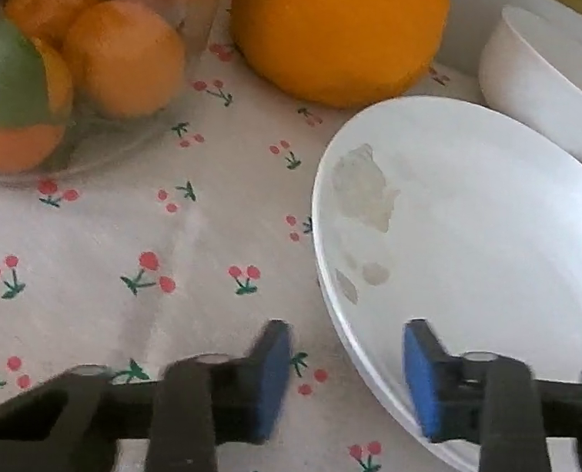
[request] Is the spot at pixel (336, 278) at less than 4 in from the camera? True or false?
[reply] False
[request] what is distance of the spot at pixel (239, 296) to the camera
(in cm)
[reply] 17.3
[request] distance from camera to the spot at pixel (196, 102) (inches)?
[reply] 8.4
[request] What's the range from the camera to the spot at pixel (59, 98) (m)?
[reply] 0.154
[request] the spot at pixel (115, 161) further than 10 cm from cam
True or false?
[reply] True
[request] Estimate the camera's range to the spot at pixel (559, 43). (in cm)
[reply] 30.9
